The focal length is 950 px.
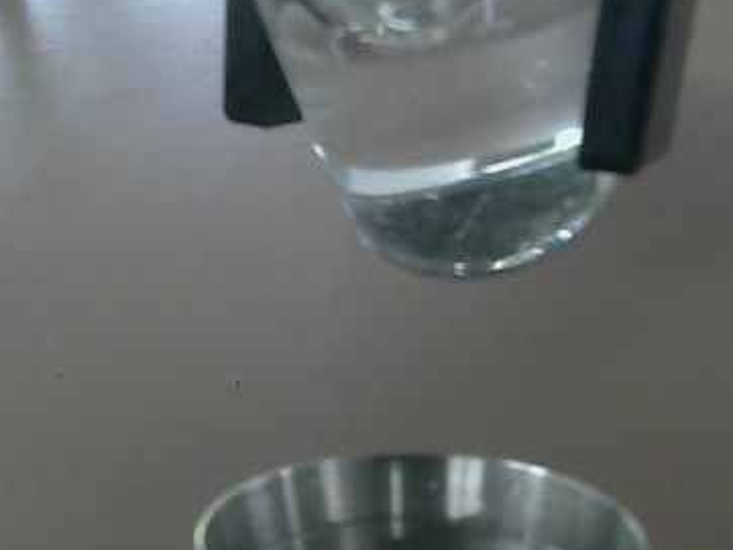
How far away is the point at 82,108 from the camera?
0.77 metres

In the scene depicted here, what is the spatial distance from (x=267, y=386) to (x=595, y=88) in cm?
34.3

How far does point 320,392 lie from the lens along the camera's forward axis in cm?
44.3

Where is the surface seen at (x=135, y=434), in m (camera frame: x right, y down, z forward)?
(-0.107, 0.074, 0.431)

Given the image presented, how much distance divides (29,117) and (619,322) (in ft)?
1.71

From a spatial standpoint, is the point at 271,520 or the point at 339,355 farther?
the point at 339,355

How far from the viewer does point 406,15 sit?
0.412ft

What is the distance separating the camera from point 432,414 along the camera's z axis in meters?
0.42

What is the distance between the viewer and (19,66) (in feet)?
2.87

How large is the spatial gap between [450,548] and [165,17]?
2.951 ft

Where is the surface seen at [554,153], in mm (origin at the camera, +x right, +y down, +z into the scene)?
(26, -17, 133)

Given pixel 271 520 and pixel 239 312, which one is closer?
pixel 271 520

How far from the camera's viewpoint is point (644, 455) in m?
0.39

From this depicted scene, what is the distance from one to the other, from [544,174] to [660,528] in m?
0.26

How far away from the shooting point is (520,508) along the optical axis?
0.12m

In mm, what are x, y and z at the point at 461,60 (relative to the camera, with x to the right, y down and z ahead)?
(12, -28, 128)

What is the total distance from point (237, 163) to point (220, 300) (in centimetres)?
16.8

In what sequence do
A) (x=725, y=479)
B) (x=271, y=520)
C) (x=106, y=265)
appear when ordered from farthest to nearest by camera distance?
(x=106, y=265) → (x=725, y=479) → (x=271, y=520)

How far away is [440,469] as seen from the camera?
128mm

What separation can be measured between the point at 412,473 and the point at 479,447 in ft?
0.93

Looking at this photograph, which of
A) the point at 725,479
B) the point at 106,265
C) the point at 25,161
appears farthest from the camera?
the point at 25,161

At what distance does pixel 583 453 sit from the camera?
395 mm
